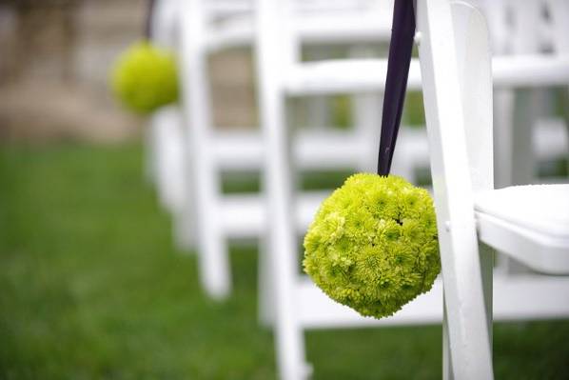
depth of pixel (559, 244) = 1.04 m.
the green flower ball at (373, 244) depth value = 1.21 m.
distance camera to pixel (509, 242) = 1.12 m.
